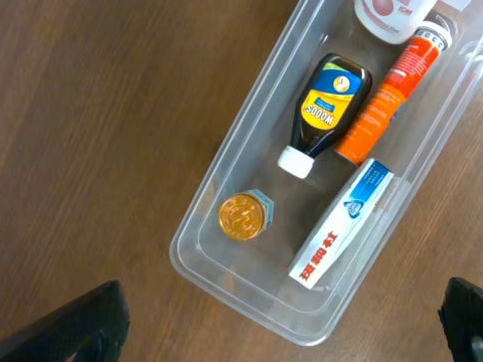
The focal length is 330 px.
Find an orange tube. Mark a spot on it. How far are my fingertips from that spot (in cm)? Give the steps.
Where the fingertips would meet: at (285, 297), depth ≈ 9.5 cm
Orange tube: at (431, 40), depth ≈ 28.0 cm
Ahead = object depth - fingertip depth = 28.0 - 9.5 = 18.5 cm
Right of the fingertips ≈ 12.4 cm
Down from the fingertips ≈ -15.5 cm
Straight-line distance = √(ahead² + right² + down²) = √(18.5² + 12.4² + (-15.5)²) = 27.1 cm
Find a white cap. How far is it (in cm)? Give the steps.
Position in the image: (294, 161)
Edges: (281, 154), (310, 170)
Apparent size = √((310 - 281)² + (170 - 154)²) = 33 px
Actual size ≈ 3.0 cm
Distance = focal length · actual size / apparent size = 330 · 3.0 / 33 = 30.0 cm
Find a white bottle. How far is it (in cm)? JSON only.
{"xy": [390, 18], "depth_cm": 27.5}
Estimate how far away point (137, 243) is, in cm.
34.9
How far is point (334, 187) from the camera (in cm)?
32.4
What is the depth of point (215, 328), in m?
0.341
